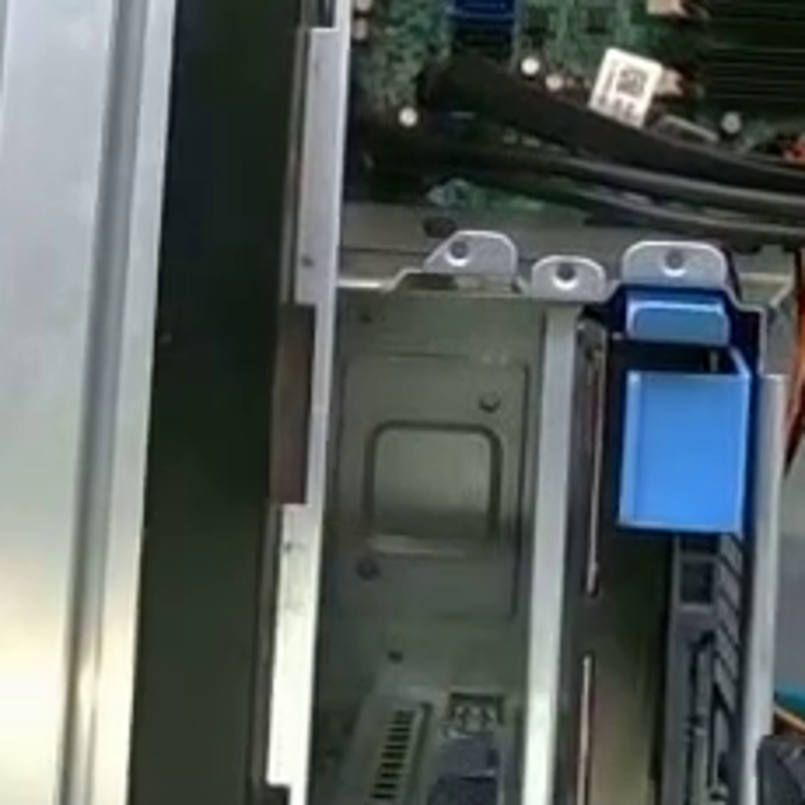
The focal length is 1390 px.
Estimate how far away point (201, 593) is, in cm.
21.2
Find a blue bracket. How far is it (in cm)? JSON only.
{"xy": [684, 435], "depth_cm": 23.2}
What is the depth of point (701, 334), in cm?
23.0
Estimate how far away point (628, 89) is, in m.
0.30
